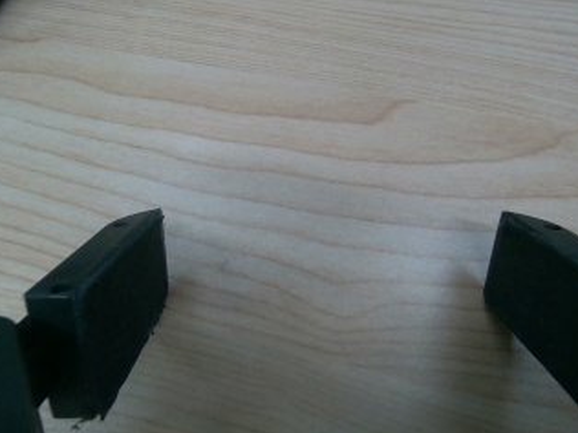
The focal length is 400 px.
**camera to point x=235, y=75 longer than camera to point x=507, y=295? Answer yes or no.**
yes

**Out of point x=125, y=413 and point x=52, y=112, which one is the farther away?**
point x=52, y=112

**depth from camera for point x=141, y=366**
9.4 cm

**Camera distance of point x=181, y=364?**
9.4 cm

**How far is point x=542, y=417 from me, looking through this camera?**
8.8 cm

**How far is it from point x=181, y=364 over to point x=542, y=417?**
8.2 cm

